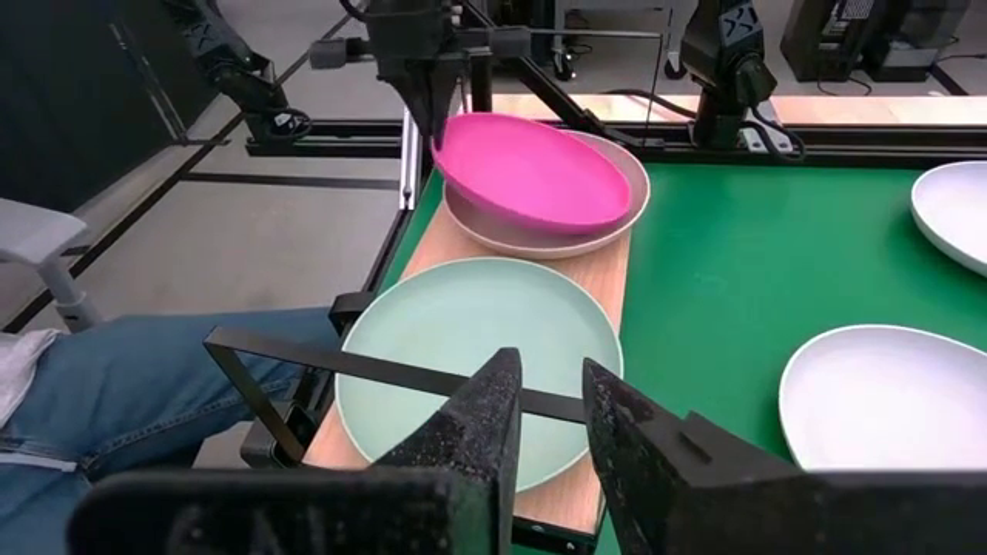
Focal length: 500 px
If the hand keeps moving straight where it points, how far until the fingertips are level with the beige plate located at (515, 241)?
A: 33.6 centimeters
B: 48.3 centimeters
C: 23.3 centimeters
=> A
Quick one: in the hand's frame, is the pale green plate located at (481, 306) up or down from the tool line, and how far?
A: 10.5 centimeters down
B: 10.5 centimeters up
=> A
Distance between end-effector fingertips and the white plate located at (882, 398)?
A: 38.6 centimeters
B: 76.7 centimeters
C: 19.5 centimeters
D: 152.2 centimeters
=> A
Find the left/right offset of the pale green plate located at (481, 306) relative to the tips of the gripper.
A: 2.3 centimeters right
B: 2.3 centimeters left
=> B
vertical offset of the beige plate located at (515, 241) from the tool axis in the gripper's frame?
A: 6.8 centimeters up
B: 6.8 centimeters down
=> B
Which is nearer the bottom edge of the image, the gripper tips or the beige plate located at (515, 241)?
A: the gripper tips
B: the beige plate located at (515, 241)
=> A
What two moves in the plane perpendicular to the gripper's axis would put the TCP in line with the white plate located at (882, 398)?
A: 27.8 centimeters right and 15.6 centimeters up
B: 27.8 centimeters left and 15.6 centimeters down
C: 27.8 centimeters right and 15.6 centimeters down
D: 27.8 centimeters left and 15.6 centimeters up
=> C
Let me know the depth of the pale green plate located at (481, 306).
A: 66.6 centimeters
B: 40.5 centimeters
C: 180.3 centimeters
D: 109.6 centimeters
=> B
